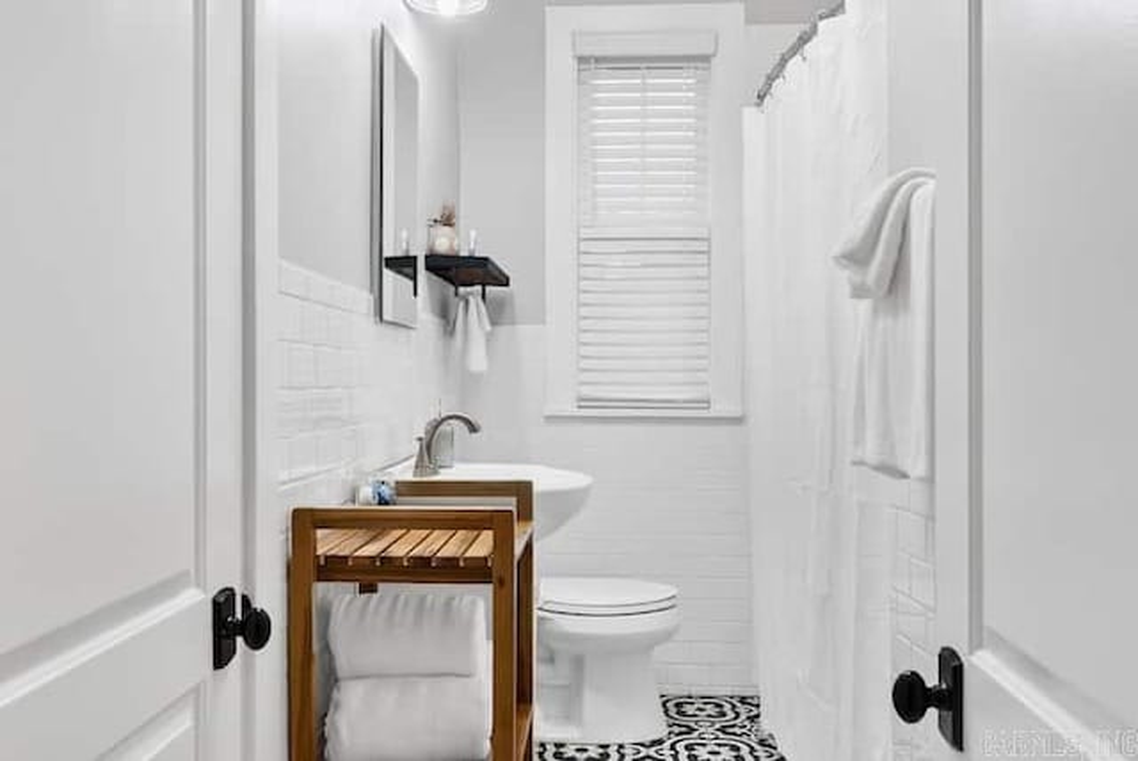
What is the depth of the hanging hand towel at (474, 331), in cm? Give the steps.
Endpoints: (475, 289), (469, 372)
True span ≈ 28.8 cm
Span in pixels = sqrt((475 - 469)^2 + (372 - 289)^2) = 83 px
Focal length ≈ 1020 px
Depth = focal length * true span / span in pixels = 1020 * 28.8 / 83 = 353.9 cm
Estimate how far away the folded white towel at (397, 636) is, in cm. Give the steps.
Endpoints: (327, 637), (486, 632)
True span ≈ 28.5 cm
Span in pixels = sqrt((486 - 327)^2 + (637 - 632)^2) = 159 px
Depth = focal length * true span / span in pixels = 1020 * 28.5 / 159 = 182.8 cm
